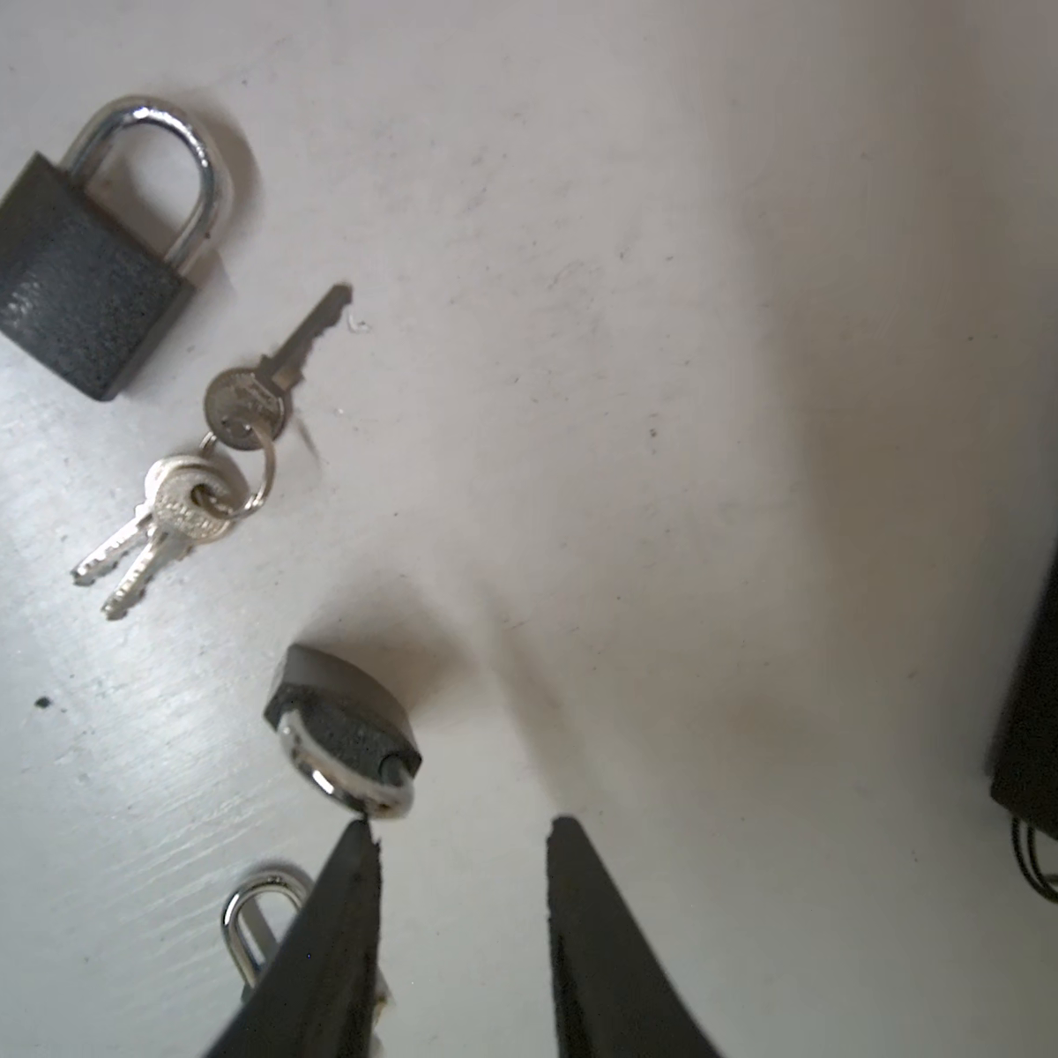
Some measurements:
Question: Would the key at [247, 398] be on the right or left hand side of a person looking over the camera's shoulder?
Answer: Left

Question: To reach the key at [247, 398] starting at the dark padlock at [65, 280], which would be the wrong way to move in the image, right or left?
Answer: Left

